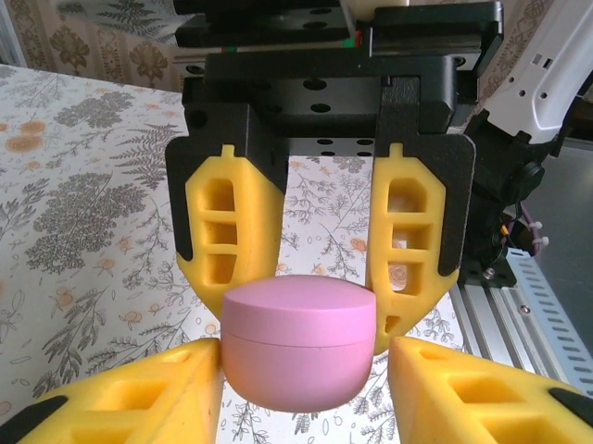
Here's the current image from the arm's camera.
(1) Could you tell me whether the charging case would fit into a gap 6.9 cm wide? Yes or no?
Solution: Yes
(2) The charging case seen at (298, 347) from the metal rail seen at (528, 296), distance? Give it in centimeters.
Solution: 42 cm
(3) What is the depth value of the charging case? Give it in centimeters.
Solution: 8 cm
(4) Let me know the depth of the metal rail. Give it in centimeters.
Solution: 40 cm
